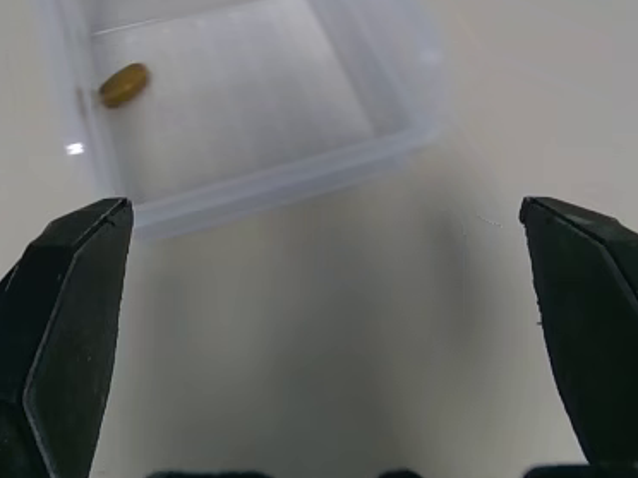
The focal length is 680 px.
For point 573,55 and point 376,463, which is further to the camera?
point 573,55

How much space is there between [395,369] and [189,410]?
0.053 meters

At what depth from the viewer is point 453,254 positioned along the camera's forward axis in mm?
197

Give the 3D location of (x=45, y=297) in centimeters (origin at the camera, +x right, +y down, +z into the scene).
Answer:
(-3.6, 0.8, 8.7)

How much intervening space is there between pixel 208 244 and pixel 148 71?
0.229 ft

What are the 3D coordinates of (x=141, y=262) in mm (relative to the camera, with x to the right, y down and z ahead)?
(-51, 7, 192)

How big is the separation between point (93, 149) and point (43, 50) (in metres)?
0.051

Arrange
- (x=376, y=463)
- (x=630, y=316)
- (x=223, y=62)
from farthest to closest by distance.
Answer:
(x=223, y=62) > (x=376, y=463) > (x=630, y=316)

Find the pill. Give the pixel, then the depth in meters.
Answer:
(124, 84), 0.217 meters

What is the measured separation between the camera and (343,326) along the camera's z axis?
0.184 m

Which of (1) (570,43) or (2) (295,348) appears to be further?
(1) (570,43)

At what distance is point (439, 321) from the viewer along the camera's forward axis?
7.34 inches

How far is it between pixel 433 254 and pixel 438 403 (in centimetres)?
4.2

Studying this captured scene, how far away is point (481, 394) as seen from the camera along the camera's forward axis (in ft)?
0.581

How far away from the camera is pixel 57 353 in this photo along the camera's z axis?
84mm

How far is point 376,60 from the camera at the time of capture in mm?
228

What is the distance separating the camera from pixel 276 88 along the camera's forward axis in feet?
0.743

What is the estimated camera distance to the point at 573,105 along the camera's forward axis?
226 mm
